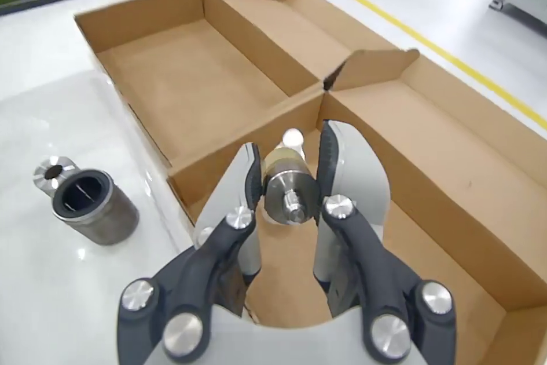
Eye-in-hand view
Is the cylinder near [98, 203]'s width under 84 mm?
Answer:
yes
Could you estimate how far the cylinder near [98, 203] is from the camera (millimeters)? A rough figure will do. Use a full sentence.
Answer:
The cylinder near [98, 203] lies at roughly 234 mm from the camera.
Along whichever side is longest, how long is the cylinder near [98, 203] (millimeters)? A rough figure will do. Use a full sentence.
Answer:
Taking its longest dimension, the cylinder near [98, 203] measures about 80 mm.
